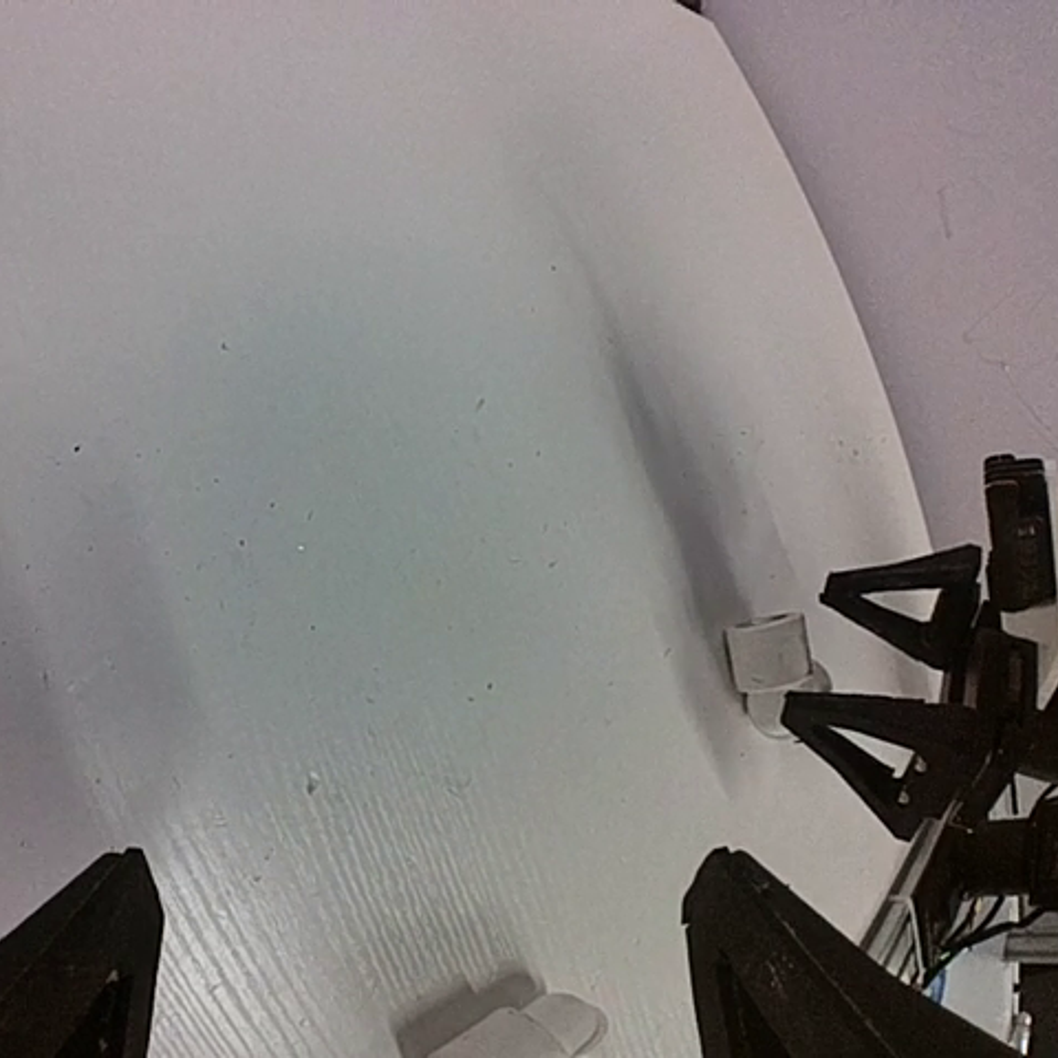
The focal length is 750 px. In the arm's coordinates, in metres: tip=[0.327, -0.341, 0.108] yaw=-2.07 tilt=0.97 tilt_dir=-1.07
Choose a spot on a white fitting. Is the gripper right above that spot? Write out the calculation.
White fitting: pixel (556, 1026)
Going straight down, the gripper lands at: (182, 824)
Offset right in the image: about 0.107 m
Offset up in the image: about -0.069 m
Image right, in the arm's axes = (cos(yaw), sin(yaw)) = (cos(-2.07), sin(-2.07)) = (-0.479, -0.878)
Image up, in the arm's axes = (-sin(yaw), cos(yaw)) = (0.878, -0.479)
Move = offset right * image right + offset up * image up = 0.107 * (-0.479, -0.878) + (-0.069) * (0.878, -0.479) = (-0.112, -0.061) m
New position = tip + move = (0.327, -0.341) + (-0.112, -0.061) = (0.215, -0.402) m
Distance to move = sqrt((-0.112)^2 + (-0.061)^2) = 0.128 m
Lined up (within 0.02 m)? 0.128 >= 0.02, so no
